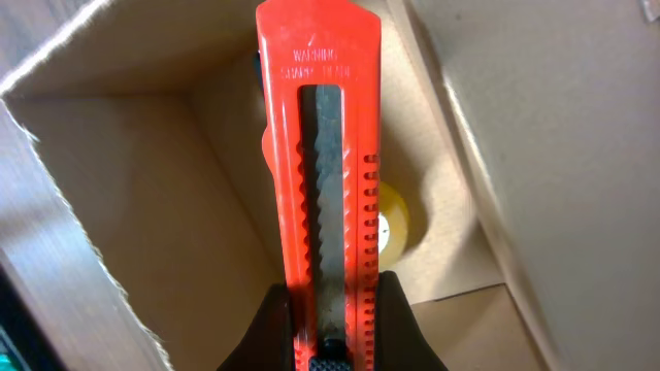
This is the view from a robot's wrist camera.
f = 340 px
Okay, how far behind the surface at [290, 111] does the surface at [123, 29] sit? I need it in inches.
Roughly 1.6in.
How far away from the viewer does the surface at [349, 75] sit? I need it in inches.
Roughly 2.6in.
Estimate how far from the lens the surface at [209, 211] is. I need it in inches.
Roughly 7.5in.
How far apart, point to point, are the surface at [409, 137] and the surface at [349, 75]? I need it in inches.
Roughly 4.9in.
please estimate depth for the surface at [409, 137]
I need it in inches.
Roughly 7.2in.
